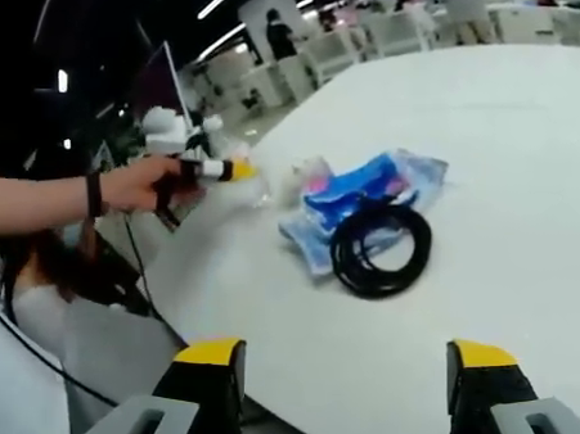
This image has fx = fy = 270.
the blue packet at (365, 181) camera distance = 341 mm.
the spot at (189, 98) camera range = 4458 mm.
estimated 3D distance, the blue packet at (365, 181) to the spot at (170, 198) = 290 mm.
